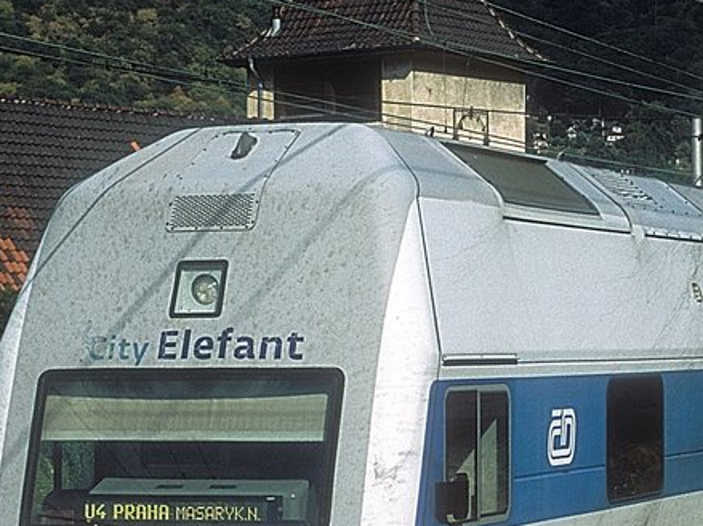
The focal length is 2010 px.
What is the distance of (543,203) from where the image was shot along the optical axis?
37.6 ft

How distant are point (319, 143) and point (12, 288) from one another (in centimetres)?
1681

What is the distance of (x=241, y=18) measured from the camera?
73.1m

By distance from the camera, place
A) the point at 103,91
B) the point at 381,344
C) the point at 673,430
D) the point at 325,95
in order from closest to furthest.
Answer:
the point at 381,344 < the point at 673,430 < the point at 325,95 < the point at 103,91

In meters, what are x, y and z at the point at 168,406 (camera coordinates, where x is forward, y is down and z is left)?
(10.11, 0.72, 0.91)

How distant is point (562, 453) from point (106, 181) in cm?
290

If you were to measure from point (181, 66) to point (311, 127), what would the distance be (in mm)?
52412

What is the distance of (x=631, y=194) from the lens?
13.0 m

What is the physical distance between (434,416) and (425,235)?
0.95 metres

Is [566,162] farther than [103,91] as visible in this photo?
No

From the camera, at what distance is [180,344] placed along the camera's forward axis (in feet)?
33.6

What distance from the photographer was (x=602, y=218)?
12.0 metres

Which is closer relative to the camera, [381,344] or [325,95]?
[381,344]

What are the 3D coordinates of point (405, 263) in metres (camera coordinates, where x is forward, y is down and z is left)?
(9.99, 0.00, -0.27)

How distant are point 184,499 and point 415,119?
123 feet

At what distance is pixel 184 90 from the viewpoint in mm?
71356

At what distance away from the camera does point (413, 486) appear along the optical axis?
9535 mm

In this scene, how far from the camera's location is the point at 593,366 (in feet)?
37.3

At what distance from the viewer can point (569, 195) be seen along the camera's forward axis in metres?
11.9

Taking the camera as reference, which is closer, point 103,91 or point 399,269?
point 399,269

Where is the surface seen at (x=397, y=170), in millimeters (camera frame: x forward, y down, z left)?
(10283, -474, -239)

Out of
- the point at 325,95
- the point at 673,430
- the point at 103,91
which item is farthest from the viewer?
the point at 103,91

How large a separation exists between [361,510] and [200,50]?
5895 cm
